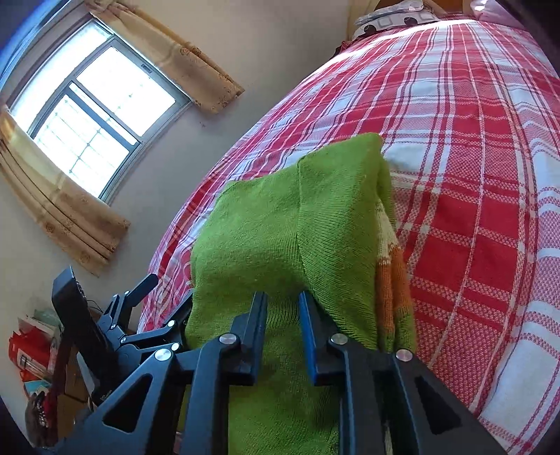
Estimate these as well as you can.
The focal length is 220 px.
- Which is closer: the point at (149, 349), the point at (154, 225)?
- The closer one is the point at (149, 349).
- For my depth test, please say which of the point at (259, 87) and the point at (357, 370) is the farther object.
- Looks like the point at (259, 87).
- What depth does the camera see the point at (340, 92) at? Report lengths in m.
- Approximately 0.358 meters.
